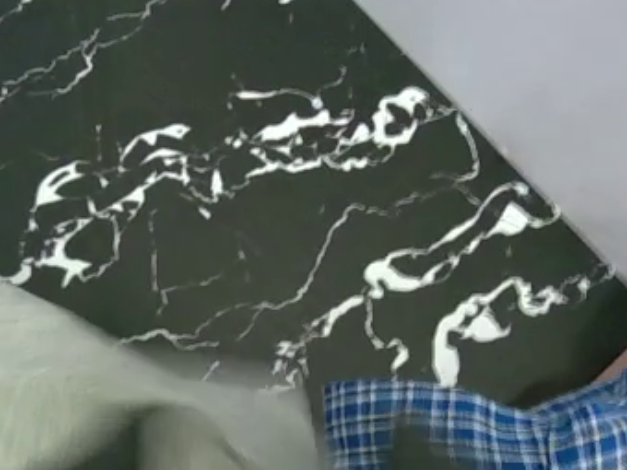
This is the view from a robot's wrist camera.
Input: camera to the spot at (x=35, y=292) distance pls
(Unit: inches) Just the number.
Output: 11.3
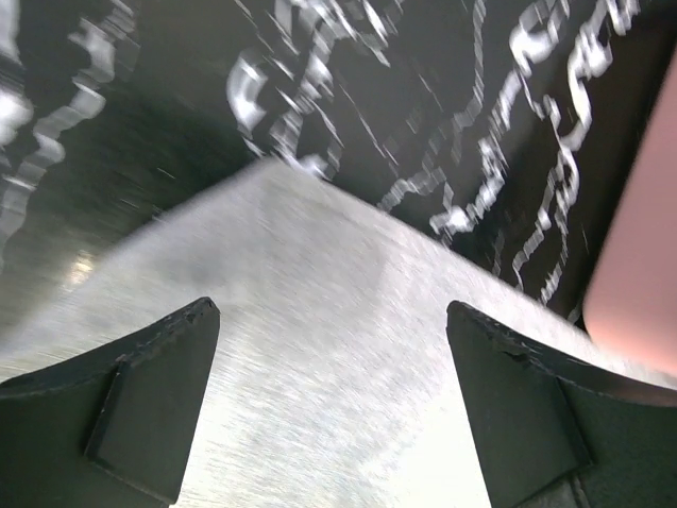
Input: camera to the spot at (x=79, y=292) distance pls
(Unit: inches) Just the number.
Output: 6.2
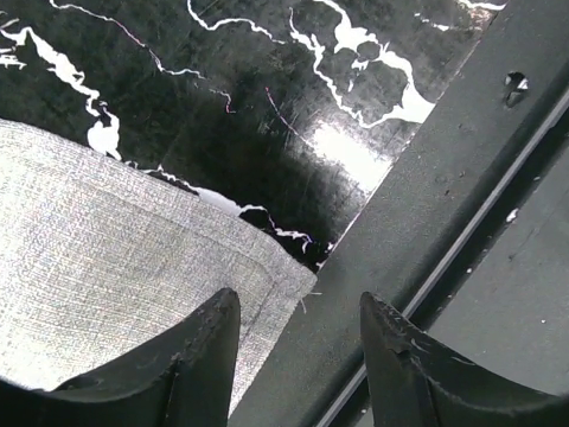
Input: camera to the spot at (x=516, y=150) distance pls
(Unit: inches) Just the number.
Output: 6.1
